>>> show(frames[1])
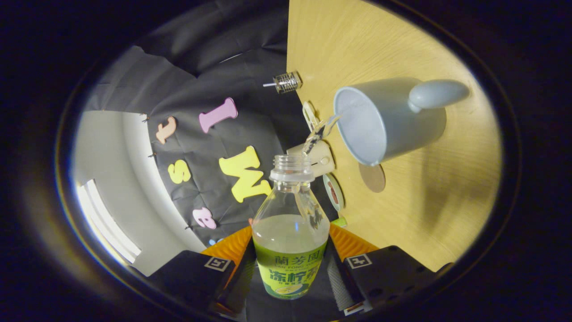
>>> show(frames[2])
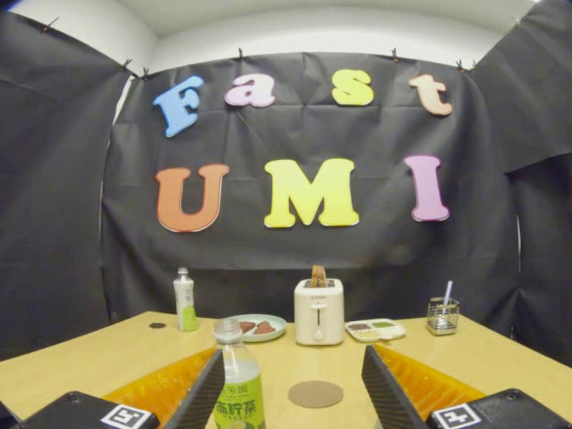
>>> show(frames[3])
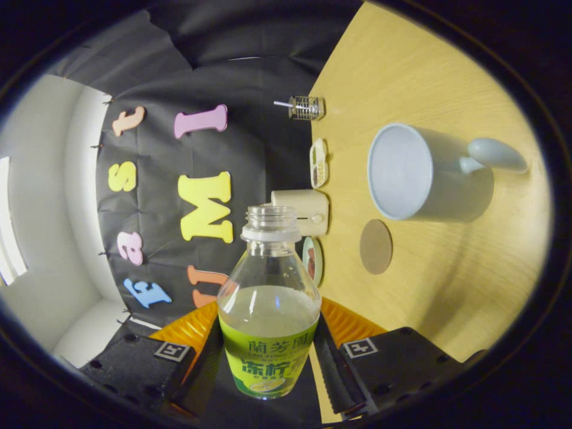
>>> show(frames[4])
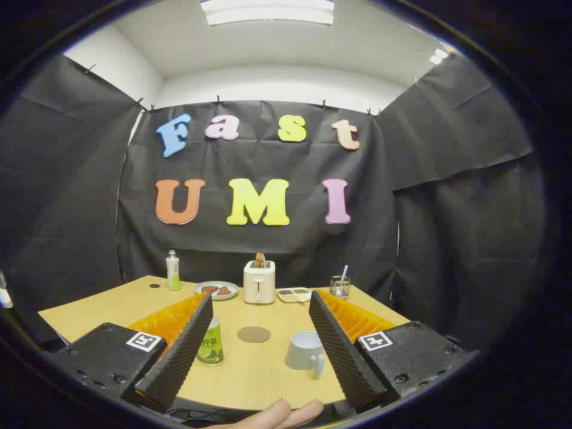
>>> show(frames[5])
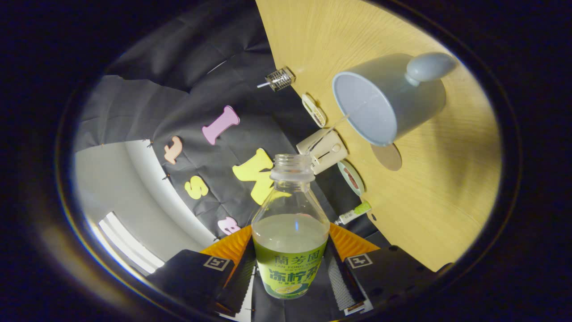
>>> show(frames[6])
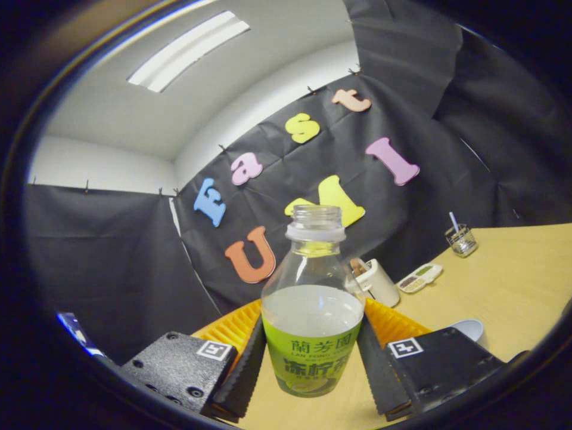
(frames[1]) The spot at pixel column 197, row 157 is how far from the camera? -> 34.0 inches.
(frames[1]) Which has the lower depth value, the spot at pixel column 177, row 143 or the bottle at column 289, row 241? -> The bottle at column 289, row 241.
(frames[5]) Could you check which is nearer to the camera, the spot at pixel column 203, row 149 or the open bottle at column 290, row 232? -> The open bottle at column 290, row 232.
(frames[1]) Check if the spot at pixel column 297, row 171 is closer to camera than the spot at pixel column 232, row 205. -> Yes.
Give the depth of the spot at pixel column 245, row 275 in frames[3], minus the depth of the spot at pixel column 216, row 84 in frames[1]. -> -23.7 inches.
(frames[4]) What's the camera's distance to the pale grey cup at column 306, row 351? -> 10.7 inches.
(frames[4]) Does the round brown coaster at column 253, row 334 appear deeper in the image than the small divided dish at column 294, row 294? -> No.
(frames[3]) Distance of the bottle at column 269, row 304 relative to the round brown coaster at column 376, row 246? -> 11.2 inches.
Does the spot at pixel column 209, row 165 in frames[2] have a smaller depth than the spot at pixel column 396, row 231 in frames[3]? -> No.
